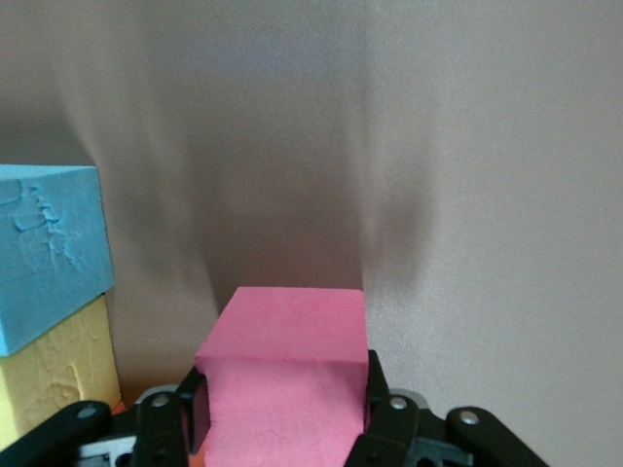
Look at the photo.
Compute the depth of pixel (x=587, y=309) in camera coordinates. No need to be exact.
170 millimetres.
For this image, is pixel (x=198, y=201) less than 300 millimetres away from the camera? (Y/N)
Y
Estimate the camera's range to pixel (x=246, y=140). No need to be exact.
Around 162 millimetres.
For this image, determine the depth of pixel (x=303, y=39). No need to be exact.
Its depth is about 149 millimetres.
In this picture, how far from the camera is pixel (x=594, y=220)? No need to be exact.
The depth is 159 millimetres.
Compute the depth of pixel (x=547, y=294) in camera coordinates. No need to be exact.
Maybe 169 millimetres.
